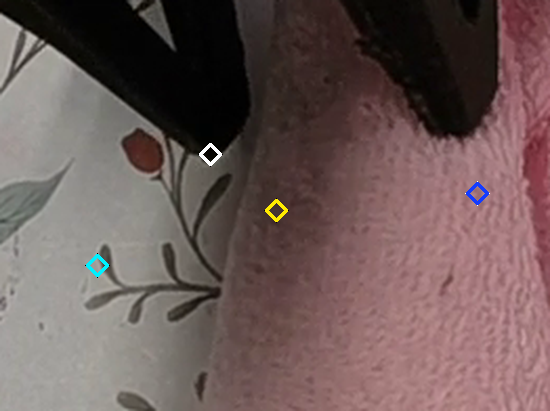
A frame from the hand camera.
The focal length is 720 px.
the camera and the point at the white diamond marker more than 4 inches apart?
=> yep
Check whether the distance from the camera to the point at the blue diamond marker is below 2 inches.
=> nope
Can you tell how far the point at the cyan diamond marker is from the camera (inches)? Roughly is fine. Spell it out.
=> five inches
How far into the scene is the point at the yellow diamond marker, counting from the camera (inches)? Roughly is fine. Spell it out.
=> four inches
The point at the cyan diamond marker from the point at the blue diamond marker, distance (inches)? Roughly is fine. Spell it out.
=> three inches
